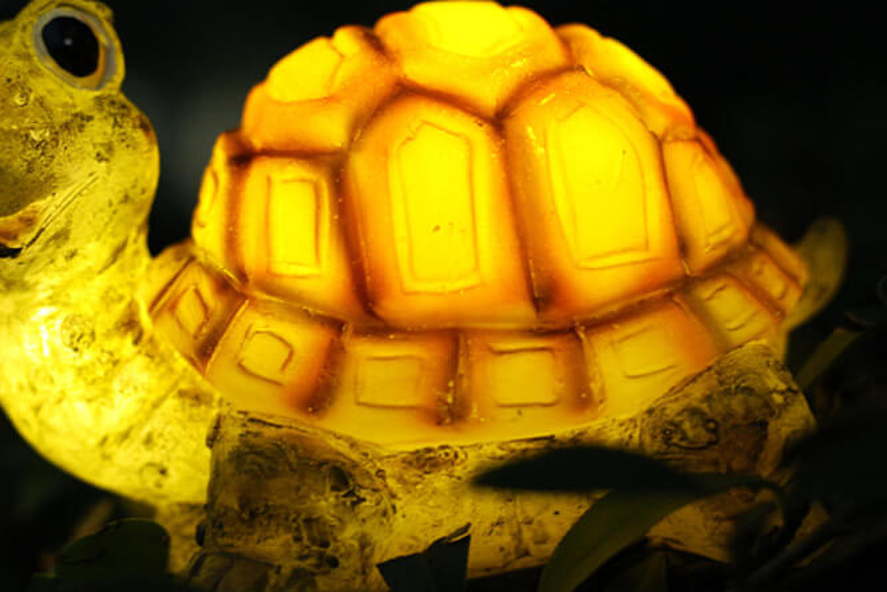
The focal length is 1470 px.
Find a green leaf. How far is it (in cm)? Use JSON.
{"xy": [604, 474], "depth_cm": 25.5}
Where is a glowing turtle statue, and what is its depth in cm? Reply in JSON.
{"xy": [344, 283], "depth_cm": 32.9}
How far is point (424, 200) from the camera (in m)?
0.33
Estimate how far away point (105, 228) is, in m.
0.35
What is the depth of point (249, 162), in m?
0.35
